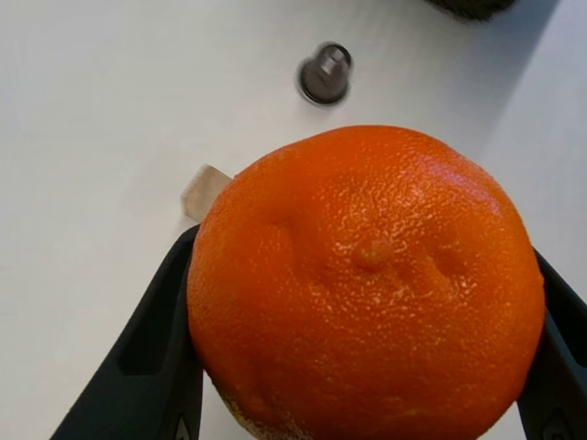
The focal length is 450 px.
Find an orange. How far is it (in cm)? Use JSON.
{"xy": [364, 297], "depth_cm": 6.7}
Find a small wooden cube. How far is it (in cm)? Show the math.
Location: (201, 193)
Opposite edges: (186, 215), (217, 170)
Size in pixels = sqrt((217 - 186)^2 + (215 - 170)^2) = 55 px
True size: about 3.0 cm
Depth = focal length * true size / size in pixels = 450 * 3.0 / 55 = 24.5 cm
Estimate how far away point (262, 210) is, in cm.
7.6
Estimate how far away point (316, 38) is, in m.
0.302
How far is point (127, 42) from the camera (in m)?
0.270
